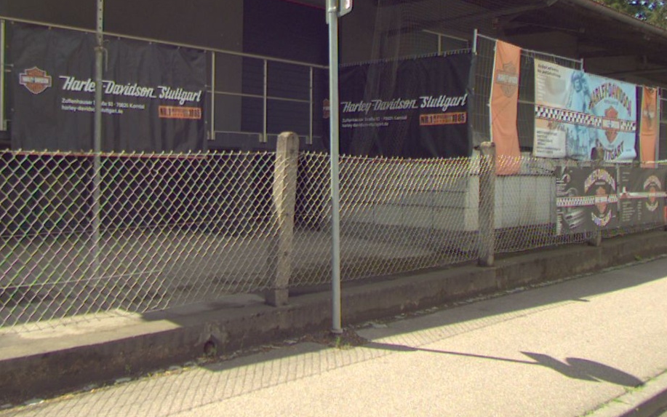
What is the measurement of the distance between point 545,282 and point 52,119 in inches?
228

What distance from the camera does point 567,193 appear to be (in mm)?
9158

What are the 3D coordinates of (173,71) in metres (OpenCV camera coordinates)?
(-2.04, -1.67, 8.93)

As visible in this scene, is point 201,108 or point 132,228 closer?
point 201,108

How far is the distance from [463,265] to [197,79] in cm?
404

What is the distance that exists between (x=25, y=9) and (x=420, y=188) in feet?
19.2

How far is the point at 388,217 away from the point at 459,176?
4.21 ft

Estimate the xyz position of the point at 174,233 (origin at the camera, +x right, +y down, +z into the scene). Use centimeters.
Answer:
(-225, 35, 1002)

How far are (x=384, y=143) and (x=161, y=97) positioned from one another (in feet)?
11.1

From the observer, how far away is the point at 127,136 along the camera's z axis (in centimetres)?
843

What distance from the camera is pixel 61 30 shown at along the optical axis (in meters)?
7.69

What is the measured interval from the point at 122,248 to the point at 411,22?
8.50 metres

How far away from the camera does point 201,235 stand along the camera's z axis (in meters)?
9.93

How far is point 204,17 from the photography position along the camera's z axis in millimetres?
11369

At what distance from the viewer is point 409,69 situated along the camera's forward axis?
10218 mm

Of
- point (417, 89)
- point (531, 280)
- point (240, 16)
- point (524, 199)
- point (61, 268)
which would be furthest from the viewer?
point (240, 16)

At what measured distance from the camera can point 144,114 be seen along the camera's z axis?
858cm

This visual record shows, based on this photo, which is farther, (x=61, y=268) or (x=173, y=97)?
(x=173, y=97)

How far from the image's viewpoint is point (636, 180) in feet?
36.2

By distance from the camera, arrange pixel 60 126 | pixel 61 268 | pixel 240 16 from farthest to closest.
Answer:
1. pixel 240 16
2. pixel 60 126
3. pixel 61 268

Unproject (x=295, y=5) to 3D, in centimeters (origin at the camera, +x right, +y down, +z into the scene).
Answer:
(-72, -370, 1352)

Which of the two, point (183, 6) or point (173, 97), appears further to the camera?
point (183, 6)

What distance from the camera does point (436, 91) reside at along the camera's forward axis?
998 centimetres
